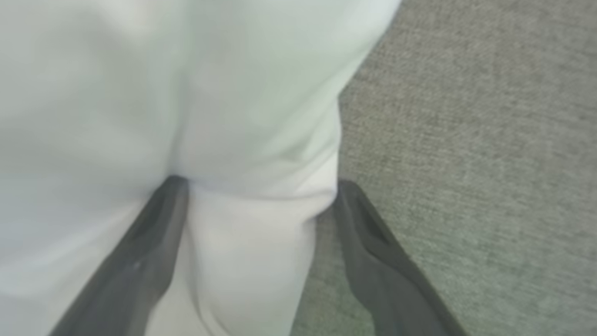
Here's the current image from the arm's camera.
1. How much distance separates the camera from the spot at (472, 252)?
It's roughly 10.9 cm from the lens.
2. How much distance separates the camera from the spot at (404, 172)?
It's roughly 10.9 cm from the lens.
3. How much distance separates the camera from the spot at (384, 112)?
It's roughly 10.8 cm from the lens.
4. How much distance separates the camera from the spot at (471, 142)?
It's roughly 10.9 cm from the lens.
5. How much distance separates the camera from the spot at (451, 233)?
It's roughly 10.9 cm from the lens.
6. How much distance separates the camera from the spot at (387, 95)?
It's roughly 10.8 cm from the lens.
